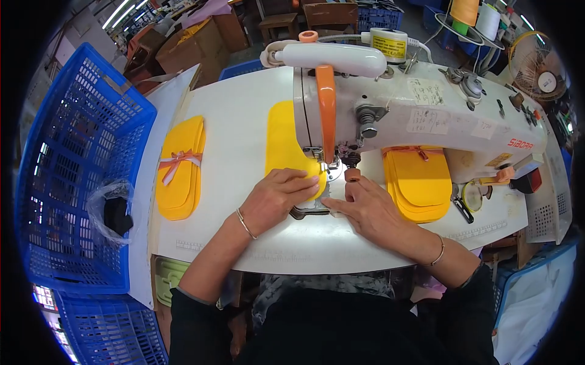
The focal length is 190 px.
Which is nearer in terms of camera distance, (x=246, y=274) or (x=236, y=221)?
(x=236, y=221)

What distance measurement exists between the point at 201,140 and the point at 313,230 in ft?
1.12

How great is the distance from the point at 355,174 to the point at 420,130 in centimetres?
9.1

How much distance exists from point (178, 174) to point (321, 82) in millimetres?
387

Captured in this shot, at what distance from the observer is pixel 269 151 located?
36.8cm

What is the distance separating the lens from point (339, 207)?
0.29m

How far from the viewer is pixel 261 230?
0.29 metres

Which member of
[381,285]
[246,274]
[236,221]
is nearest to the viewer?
[236,221]

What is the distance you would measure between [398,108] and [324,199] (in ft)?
0.69

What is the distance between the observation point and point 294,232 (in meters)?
0.32

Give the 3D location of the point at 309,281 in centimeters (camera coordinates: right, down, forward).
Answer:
(2.8, 27.5, 47.2)

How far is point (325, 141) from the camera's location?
0.467 feet

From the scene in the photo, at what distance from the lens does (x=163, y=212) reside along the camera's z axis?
36.0cm

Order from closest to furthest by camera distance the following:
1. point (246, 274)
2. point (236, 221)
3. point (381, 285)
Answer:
point (236, 221) < point (381, 285) < point (246, 274)

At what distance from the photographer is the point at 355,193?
28.1 cm

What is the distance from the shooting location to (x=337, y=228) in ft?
1.03

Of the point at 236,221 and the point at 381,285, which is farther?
the point at 381,285

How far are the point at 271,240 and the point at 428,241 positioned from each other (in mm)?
268

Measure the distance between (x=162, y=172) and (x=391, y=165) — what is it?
50.6 centimetres

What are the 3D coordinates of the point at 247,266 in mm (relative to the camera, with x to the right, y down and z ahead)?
(-98, 154, 316)

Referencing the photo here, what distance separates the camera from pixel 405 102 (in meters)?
0.13

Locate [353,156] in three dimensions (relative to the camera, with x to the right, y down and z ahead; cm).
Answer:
(6.3, -3.2, 21.3)
